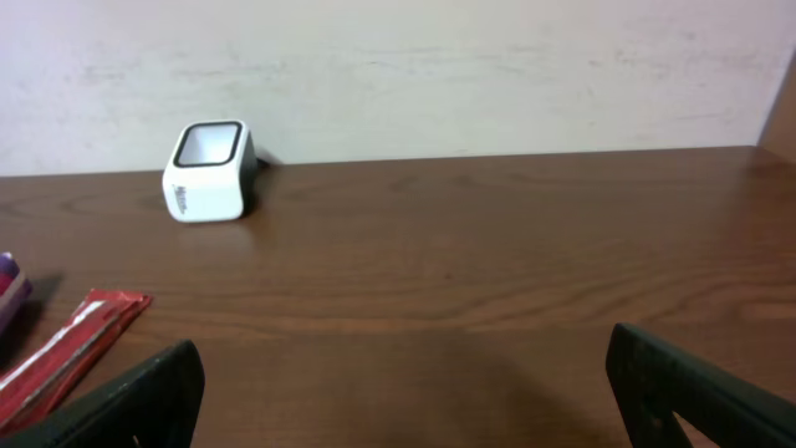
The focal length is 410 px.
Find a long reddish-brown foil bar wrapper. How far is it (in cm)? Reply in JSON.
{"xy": [37, 383], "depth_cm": 26.6}
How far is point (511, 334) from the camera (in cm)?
31.5
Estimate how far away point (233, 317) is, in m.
0.34
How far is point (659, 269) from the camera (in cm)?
37.4
